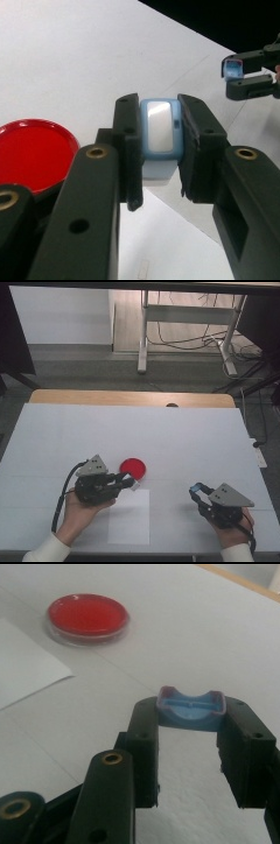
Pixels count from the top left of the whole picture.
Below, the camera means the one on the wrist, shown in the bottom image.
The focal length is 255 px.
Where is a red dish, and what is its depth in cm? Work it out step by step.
Position in the image: (88, 616)
Edges: (50, 619), (127, 619)
Size in the image = 127 - 50 = 77 px
Actual size ~ 7.1 cm
Depth = focal length * actual size / size in the image = 255 * 7.1 / 77 = 23.5 cm
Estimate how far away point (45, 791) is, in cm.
14.1
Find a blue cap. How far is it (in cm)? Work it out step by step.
Position in the image: (190, 707)
Edges: (157, 706), (225, 712)
Size in the image = sqrt((225 - 157)**2 + (712 - 706)**2) = 68 px
Actual size ~ 2.2 cm
Depth = focal length * actual size / size in the image = 255 * 2.2 / 68 = 8.2 cm
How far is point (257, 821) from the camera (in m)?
0.150
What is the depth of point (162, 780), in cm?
15.8
